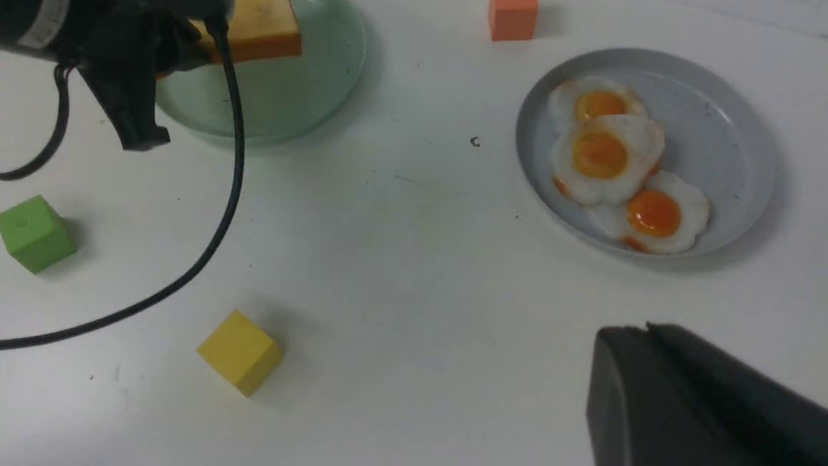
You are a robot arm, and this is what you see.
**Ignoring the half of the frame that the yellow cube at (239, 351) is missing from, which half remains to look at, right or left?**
left

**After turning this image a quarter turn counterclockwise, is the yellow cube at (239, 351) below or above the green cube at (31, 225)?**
above

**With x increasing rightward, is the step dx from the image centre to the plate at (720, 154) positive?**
yes

